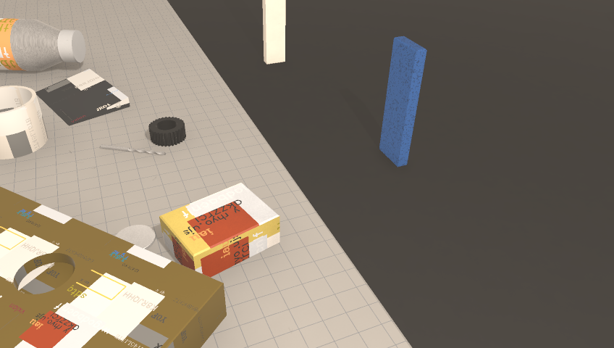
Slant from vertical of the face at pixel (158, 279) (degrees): 90°
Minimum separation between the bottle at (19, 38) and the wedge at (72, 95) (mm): 14 mm
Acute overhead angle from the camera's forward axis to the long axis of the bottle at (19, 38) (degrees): 89°
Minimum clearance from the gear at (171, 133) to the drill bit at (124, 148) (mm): 9 mm
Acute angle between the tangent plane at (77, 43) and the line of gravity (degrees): 0°
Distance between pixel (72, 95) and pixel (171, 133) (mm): 127 mm
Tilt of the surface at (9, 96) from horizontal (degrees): 90°
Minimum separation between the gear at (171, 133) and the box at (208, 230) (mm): 95 mm
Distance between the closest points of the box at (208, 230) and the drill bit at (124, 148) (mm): 86 mm
